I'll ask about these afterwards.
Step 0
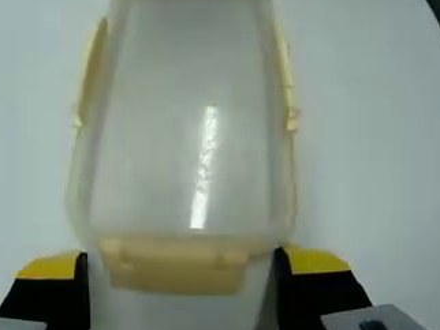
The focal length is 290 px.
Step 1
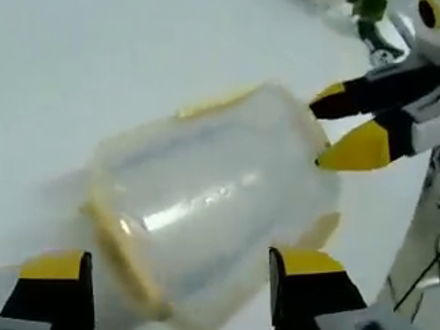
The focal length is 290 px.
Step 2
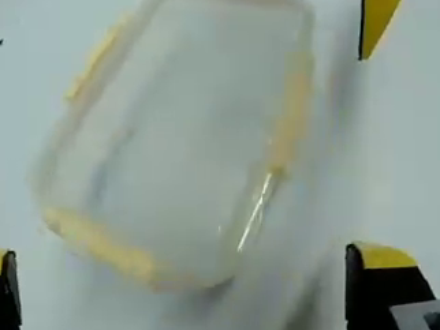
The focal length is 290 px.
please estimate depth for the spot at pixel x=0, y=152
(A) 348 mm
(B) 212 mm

(B)

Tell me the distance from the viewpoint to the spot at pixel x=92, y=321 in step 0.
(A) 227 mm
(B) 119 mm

(B)

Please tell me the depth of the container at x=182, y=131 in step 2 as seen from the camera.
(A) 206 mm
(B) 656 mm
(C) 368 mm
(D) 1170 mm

(A)

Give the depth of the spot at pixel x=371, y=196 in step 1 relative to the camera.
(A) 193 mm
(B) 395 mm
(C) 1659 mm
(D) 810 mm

(B)

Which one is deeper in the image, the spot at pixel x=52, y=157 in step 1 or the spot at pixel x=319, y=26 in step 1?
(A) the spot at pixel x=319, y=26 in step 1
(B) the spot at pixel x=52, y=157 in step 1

(A)

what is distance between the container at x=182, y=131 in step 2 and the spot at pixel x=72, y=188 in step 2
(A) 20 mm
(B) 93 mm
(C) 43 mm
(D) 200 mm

(B)

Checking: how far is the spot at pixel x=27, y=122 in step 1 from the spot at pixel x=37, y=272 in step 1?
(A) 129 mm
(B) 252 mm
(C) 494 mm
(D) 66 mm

(A)

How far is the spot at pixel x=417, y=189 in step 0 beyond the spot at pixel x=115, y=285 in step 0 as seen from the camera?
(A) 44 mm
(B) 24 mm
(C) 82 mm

(B)

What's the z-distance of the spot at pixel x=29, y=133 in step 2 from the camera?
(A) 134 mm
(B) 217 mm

(B)

